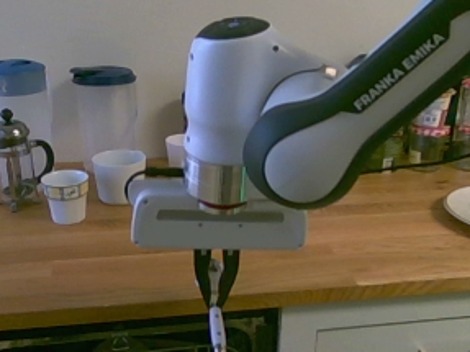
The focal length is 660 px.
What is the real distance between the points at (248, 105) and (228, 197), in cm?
10.5
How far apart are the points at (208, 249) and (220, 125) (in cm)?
18.0
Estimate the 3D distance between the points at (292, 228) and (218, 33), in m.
0.241
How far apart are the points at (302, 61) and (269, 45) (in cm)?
3.6
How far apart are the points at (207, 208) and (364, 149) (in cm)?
23.3
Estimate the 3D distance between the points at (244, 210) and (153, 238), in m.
0.111
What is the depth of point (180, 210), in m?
0.742
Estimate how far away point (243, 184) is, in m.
0.694
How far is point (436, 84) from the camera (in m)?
0.518
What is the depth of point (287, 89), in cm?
61.1
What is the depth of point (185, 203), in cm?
73.4
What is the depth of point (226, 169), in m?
0.680
